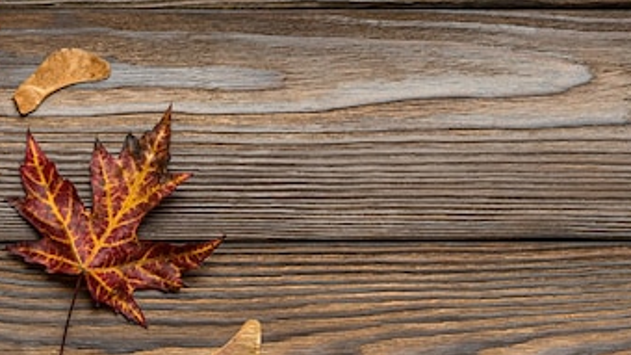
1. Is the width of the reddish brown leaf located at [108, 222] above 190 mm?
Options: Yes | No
No
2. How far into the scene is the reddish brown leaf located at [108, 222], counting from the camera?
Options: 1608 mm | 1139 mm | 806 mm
806 mm
